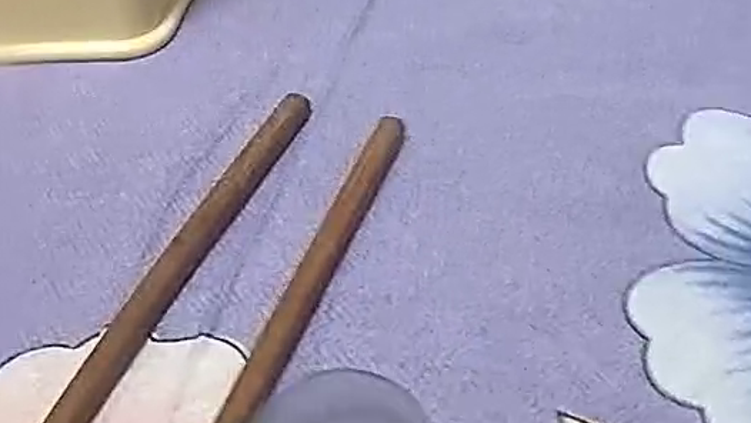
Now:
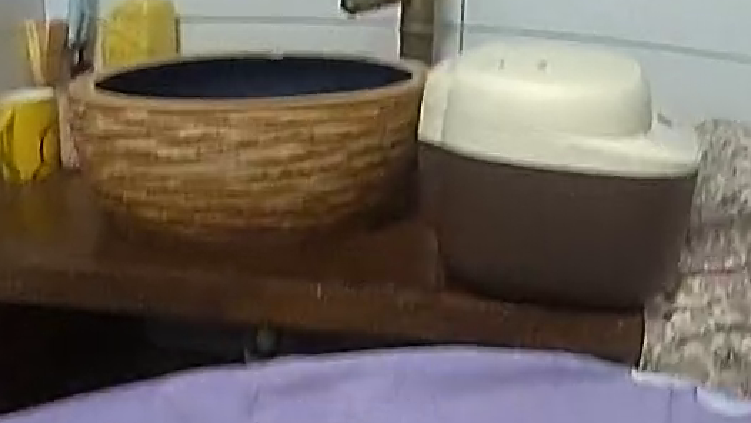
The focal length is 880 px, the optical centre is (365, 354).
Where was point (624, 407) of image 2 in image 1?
out of view
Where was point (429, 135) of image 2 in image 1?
out of view
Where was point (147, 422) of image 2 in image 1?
out of view
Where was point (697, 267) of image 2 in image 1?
out of view
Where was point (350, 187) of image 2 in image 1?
out of view
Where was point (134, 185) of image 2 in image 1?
out of view
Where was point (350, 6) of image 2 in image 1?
out of view
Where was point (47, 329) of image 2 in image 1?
out of view
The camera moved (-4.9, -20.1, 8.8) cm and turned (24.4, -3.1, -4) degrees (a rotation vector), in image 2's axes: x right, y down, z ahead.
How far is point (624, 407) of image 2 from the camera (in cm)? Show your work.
Same point in image 1: out of view, so can't triangulate
Depth by eye ≈ 51.1 cm
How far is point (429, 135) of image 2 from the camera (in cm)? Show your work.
Same point in image 1: out of view, so can't triangulate
Depth by eye ≈ 68.2 cm
